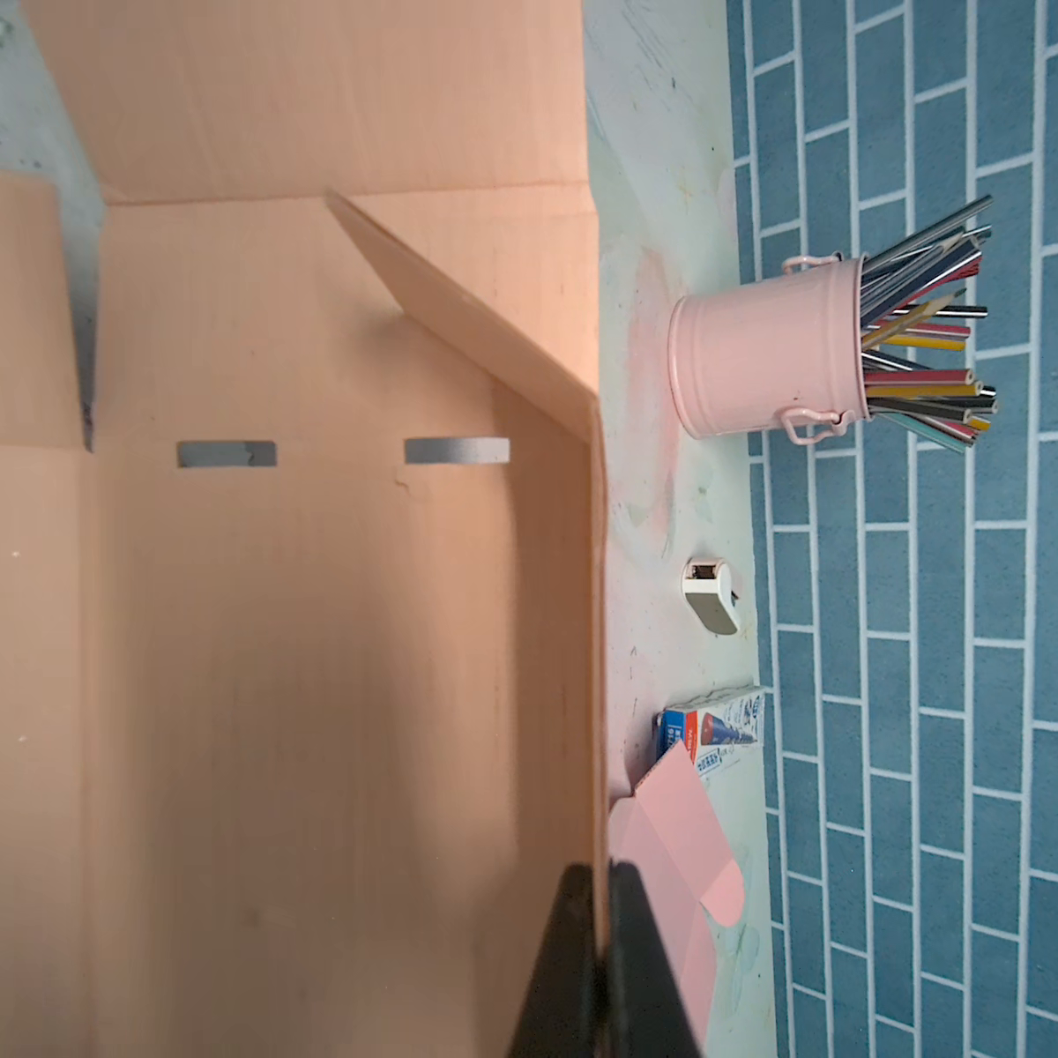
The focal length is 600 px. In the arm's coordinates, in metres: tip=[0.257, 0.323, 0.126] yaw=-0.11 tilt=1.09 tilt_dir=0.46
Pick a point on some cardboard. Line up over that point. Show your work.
Cardboard: pixel (169, 740)
Going straight down, the gripper lands at: (382, 829)
Offset right in the picture: about -0.020 m
Offset up in the picture: about 0.016 m
Picture right, in the arm's axes = (cos(yaw), sin(yaw)) = (cos(-0.11), sin(-0.11)) = (0.994, -0.110)
Picture up, in the arm's axes = (-sin(yaw), cos(yaw)) = (0.110, 0.994)
Move = offset right * picture right + offset up * picture up = -0.020 * (0.994, -0.110) + 0.016 * (0.110, 0.994) = (-0.018, 0.018) m
Target = tip + move = (0.257, 0.323) + (-0.018, 0.018) = (0.239, 0.341) m
Distance to move = sqrt((-0.018)^2 + 0.018^2) = 0.025 m
Lined up before moving (within 0.02 m)? 0.025 >= 0.02, so no
